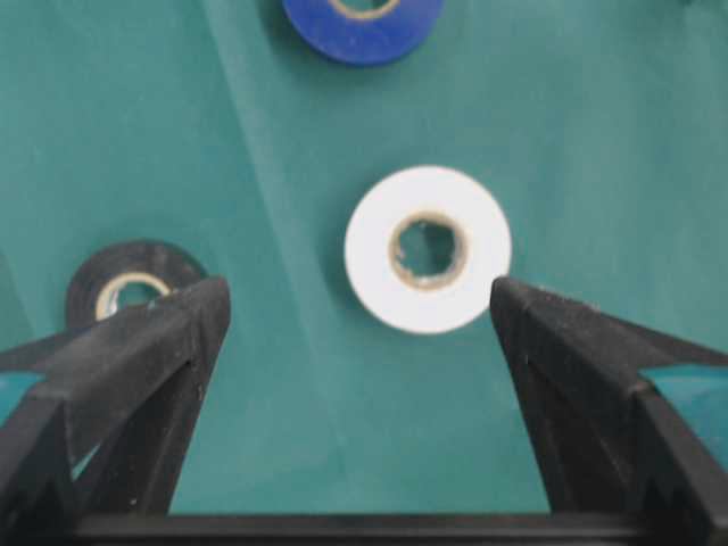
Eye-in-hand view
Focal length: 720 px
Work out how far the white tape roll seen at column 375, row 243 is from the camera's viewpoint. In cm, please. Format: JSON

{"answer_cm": 33.8}

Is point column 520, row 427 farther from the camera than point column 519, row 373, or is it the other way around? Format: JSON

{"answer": "point column 520, row 427"}

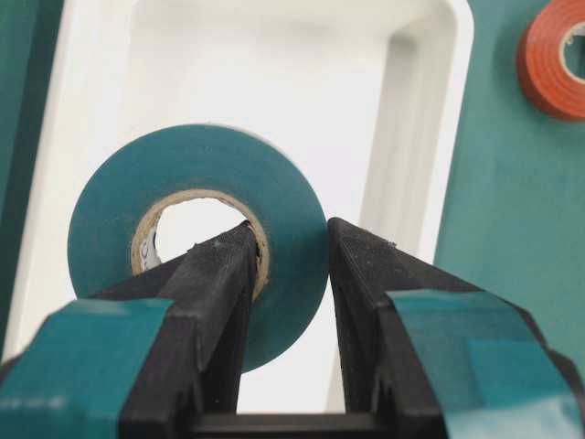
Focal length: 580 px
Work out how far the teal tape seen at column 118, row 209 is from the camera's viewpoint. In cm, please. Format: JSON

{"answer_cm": 13.3}

